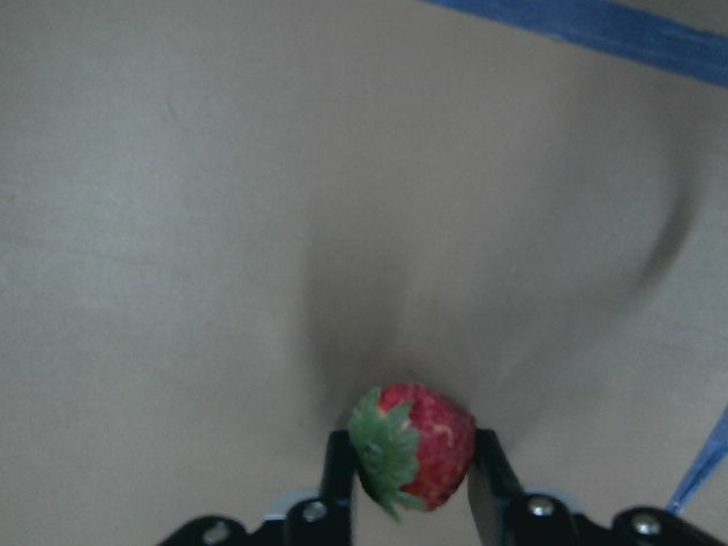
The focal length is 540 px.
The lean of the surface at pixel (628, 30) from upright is 89°.
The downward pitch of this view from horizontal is 66°.
